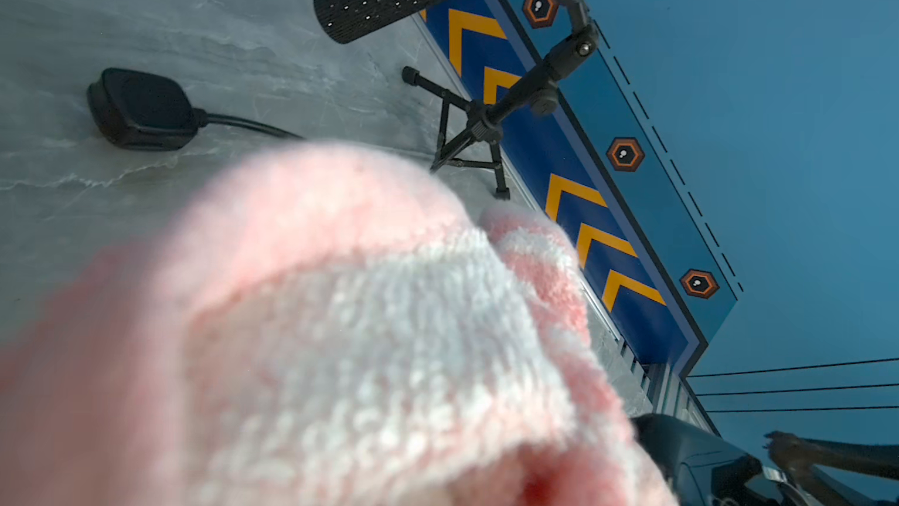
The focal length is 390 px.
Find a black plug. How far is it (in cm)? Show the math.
Pixel: (146, 116)
Endpoints: (140, 149), (152, 74)
Size in pixels = √((152 - 140)² + (149 - 74)²) = 76 px
Real size ≈ 4.4 cm
Distance = focal length · real size / size in pixels = 390 · 4.4 / 76 = 22.6 cm
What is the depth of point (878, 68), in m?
0.35
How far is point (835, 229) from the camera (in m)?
0.43
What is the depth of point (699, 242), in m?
0.51
